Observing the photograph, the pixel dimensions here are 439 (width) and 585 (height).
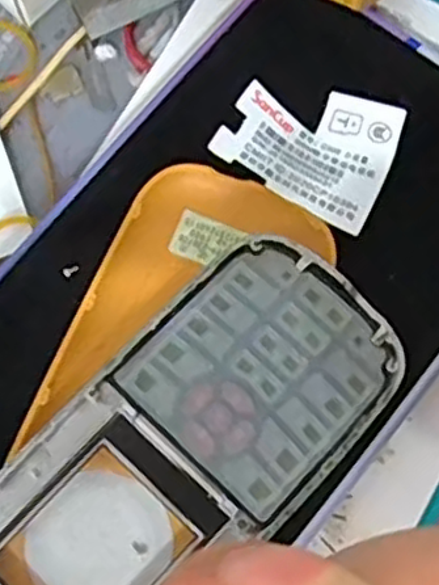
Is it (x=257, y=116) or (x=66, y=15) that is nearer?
(x=257, y=116)

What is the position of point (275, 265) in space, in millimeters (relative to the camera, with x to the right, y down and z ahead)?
(14, -6, 192)

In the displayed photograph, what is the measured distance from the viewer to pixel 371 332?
188 mm

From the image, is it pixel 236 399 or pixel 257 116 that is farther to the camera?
pixel 257 116

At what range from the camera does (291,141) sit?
0.686 ft

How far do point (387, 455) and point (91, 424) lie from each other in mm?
73

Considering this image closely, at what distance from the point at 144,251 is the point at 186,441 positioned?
4.9cm

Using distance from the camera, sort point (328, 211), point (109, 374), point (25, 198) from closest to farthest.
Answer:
point (109, 374) < point (328, 211) < point (25, 198)

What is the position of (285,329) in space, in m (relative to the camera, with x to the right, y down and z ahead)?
(0.015, 0.009, 0.188)

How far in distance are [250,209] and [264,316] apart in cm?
3.0

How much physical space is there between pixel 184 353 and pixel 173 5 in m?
0.110

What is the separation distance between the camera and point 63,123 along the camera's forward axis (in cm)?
23.0

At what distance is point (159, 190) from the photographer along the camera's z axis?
7.93 inches

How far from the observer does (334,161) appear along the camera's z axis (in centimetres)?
20.9

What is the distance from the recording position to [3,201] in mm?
221

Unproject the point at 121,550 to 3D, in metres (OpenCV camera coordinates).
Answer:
(-0.023, 0.060, 0.180)

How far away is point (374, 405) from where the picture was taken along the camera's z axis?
0.183 meters

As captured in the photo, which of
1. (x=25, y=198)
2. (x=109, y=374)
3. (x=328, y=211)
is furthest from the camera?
(x=25, y=198)

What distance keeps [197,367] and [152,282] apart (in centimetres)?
2.7

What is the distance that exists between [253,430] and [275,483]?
1.3cm

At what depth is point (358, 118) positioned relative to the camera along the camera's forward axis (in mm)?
209

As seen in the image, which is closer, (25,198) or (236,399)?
(236,399)

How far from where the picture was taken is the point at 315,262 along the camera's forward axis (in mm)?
191
